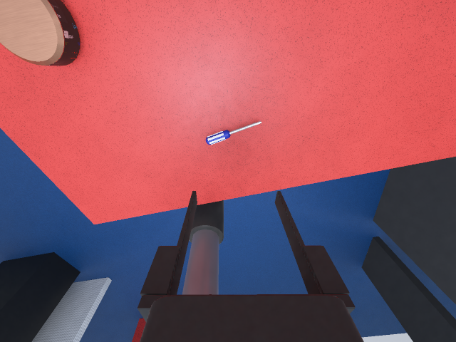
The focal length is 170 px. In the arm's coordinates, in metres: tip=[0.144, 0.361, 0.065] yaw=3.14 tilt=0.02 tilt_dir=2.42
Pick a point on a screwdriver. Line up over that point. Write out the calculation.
Screwdriver: pixel (226, 134)
Where the gripper would land: (230, 138)
Offset right in the picture ≈ -0.008 m
Offset up in the picture ≈ 0.014 m
Picture right, in the arm's axes = (cos(yaw), sin(yaw)) = (cos(3.14), sin(3.14)) = (-1.000, 0.002)
Picture up, in the arm's axes = (-sin(yaw), cos(yaw)) = (-0.002, -1.000)
Move = offset right × picture right + offset up × picture up = -0.008 × (-1.000, 0.002) + 0.014 × (-0.002, -1.000) = (0.008, -0.014) m
Target = tip + move = (0.144, 0.361) + (0.008, -0.014) = (0.152, 0.347) m
Distance to move = √(0.008² + (-0.014)²) = 0.016 m
Lined up before the move (within 0.02 m)? 0.016 < 0.02, so yes
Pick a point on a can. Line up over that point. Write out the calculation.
Can: pixel (39, 31)
Where the gripper would land: (230, 138)
Offset right in the picture ≈ -0.222 m
Offset up in the picture ≈ 0.144 m
Picture right, in the arm's axes = (cos(yaw), sin(yaw)) = (cos(3.14), sin(3.14)) = (-1.000, 0.002)
Picture up, in the arm's axes = (-sin(yaw), cos(yaw)) = (-0.002, -1.000)
Move = offset right × picture right + offset up × picture up = -0.222 × (-1.000, 0.002) + 0.144 × (-0.002, -1.000) = (0.222, -0.144) m
Target = tip + move = (0.144, 0.361) + (0.222, -0.144) = (0.366, 0.217) m
Distance to move = √(0.222² + (-0.144)²) = 0.265 m
Lined up before the move (within 0.02 m)? 0.265 ≥ 0.02, so no
